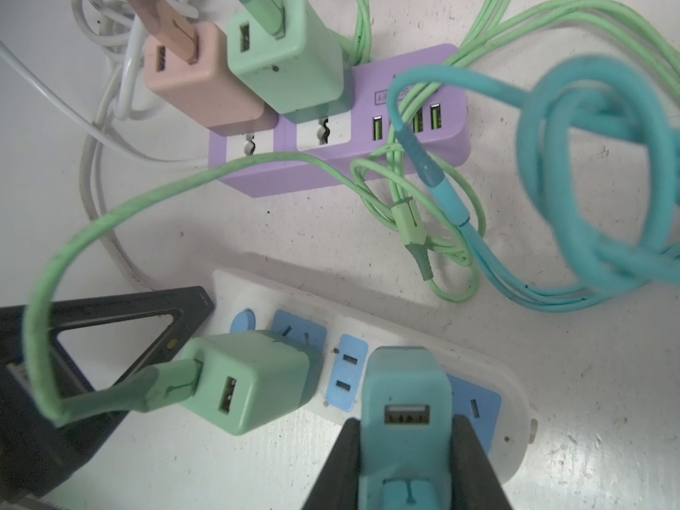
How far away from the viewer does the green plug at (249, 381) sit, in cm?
12.1
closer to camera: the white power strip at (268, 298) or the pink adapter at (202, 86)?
pink adapter
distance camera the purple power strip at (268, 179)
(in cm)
19.3
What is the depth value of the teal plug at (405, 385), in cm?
7.6
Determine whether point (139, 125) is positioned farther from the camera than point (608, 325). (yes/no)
yes
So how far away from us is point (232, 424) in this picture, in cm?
12.2
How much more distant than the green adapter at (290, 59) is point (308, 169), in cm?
4.8
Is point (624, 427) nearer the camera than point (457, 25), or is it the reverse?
point (624, 427)
